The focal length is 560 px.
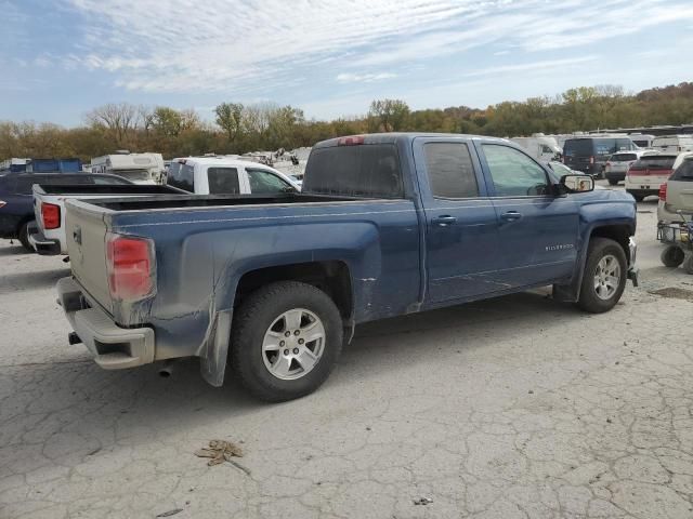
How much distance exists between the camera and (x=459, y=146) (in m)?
5.07

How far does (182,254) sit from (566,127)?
74.9 metres

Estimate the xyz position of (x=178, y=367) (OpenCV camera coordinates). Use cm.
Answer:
(-146, 93, 488)

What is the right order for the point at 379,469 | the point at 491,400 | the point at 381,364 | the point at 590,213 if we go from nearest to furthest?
the point at 379,469 < the point at 491,400 < the point at 381,364 < the point at 590,213

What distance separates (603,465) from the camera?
319 cm

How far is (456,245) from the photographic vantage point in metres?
4.77

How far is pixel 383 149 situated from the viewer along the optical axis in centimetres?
486

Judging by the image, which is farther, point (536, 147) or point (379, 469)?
point (536, 147)

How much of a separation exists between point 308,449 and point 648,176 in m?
17.2

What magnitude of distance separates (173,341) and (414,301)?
1.98 metres

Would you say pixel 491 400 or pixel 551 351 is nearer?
pixel 491 400

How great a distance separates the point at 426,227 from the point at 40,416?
3168mm

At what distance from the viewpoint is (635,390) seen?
164 inches

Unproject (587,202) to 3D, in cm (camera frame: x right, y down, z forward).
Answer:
(251, -59, 586)

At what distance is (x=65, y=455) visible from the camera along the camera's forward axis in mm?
3414

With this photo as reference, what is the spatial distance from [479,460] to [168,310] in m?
2.07

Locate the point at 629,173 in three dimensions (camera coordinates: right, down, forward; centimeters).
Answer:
(909, -276, 1806)

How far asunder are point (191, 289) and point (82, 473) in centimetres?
120

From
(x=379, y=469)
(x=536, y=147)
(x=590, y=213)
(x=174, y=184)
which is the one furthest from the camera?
(x=536, y=147)

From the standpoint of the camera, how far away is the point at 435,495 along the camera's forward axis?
2.94 m

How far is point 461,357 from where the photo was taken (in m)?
4.96

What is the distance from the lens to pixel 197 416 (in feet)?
12.9

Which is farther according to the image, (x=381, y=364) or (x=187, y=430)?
(x=381, y=364)
